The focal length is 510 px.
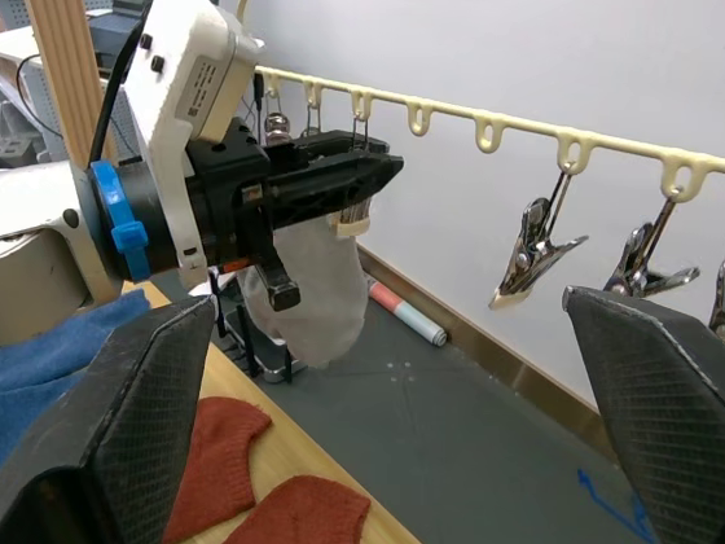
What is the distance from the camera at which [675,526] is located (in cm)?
7.4

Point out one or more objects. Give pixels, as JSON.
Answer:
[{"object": "light grey sock", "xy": [312, 288]}]

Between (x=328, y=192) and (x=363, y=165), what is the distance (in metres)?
0.023

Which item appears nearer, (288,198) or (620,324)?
(620,324)

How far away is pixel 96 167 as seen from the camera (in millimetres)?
201

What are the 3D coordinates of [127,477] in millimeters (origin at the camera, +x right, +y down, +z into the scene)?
(-30, 27, 65)

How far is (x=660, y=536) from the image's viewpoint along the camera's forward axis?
0.254 ft

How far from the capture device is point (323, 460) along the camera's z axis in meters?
0.358

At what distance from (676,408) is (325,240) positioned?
0.718ft

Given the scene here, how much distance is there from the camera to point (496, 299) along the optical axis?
219mm

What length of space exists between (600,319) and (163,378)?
0.077 m

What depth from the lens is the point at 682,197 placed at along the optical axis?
0.556 feet

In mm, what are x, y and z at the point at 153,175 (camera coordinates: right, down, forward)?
(-77, -36, 183)

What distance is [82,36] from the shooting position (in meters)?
0.458

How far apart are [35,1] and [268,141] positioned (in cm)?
33.5

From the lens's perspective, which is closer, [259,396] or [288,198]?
[288,198]

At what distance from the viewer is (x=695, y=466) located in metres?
0.070

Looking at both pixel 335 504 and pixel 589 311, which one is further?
pixel 335 504
